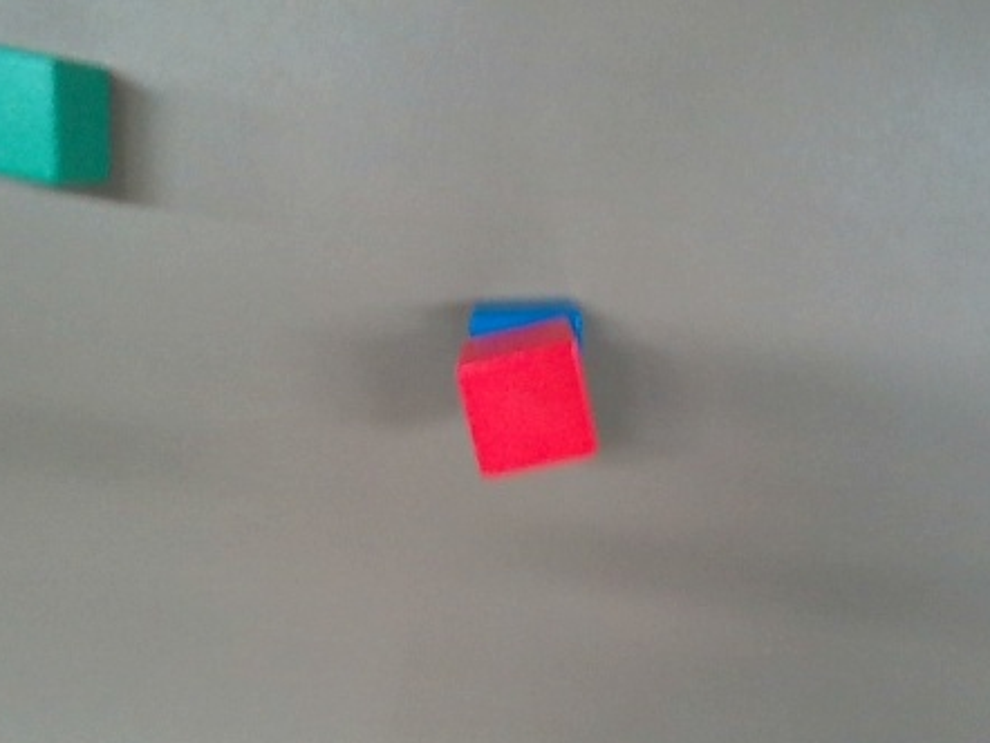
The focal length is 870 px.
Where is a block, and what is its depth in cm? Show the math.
Pixel: (21, 113)
Edge pixels: (6, 175), (29, 51)
Span in pixels = √((29 - 6)² + (175 - 51)²) = 126 px
Actual span ≈ 4.9 cm
Distance = focal length × actual span / span in pixels = 870 × 4.9 / 126 = 33.8 cm
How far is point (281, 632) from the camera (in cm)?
49.4
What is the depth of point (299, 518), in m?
0.468
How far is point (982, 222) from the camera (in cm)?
41.3
